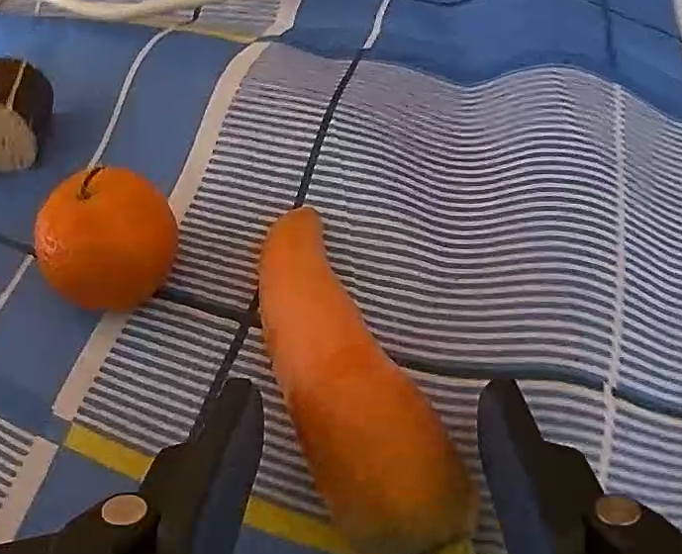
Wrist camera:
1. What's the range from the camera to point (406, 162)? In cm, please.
17.6cm
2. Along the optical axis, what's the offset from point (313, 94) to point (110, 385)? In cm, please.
-4.2cm
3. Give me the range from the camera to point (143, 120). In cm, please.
19.4cm
